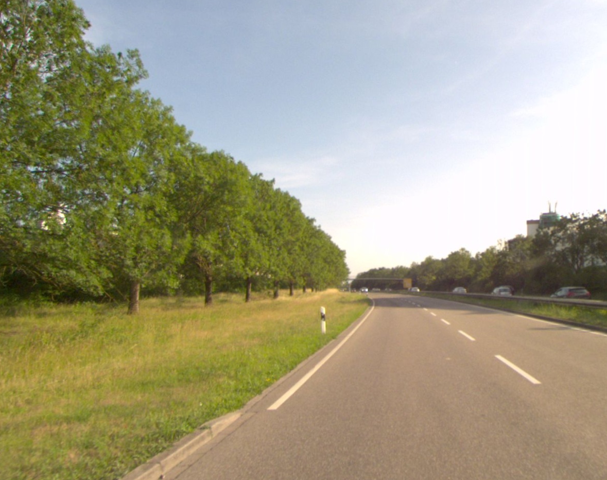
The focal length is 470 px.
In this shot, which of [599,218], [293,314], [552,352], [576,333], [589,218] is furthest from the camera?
[589,218]

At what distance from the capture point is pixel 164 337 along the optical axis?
1589 cm

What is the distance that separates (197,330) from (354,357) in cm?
913

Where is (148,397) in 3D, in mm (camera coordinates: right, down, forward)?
(-2318, 2498, 7875)

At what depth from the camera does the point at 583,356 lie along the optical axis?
9.21 metres

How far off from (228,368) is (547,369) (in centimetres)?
624

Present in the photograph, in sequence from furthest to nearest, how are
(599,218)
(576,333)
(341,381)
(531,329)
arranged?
(599,218)
(531,329)
(576,333)
(341,381)

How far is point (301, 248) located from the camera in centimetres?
4965

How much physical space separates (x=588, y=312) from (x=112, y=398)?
59.4 feet

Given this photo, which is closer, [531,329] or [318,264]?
[531,329]

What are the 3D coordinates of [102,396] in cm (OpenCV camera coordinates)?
(-312, 259, 834)

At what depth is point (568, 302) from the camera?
70.3ft

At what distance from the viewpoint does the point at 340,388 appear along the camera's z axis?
25.7ft

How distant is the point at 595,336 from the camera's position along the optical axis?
12.3 meters

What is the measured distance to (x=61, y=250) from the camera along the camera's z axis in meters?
16.2

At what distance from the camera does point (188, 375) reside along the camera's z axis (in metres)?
9.52

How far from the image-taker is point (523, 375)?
299 inches

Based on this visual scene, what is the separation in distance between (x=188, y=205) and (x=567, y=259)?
47.0 metres

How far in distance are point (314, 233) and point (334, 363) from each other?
49.5m

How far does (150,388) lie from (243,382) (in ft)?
4.77

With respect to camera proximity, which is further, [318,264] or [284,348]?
[318,264]

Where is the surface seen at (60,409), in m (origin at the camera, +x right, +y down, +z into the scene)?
(-3.49, 2.58, 7.79)

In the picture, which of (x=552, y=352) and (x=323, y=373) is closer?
(x=323, y=373)
